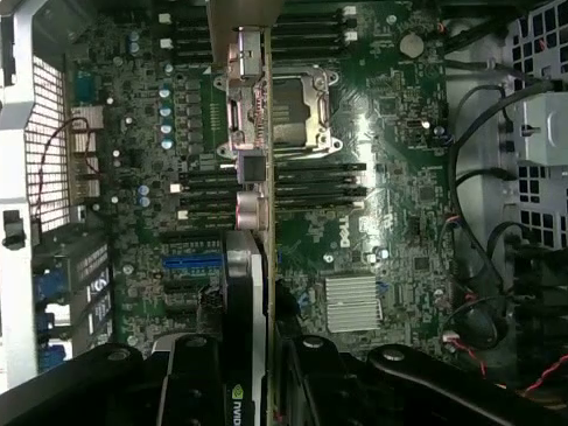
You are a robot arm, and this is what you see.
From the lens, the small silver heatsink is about 38.3 cm away.
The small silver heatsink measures 4.5 cm across.
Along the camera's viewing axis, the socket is 38.1 cm out.
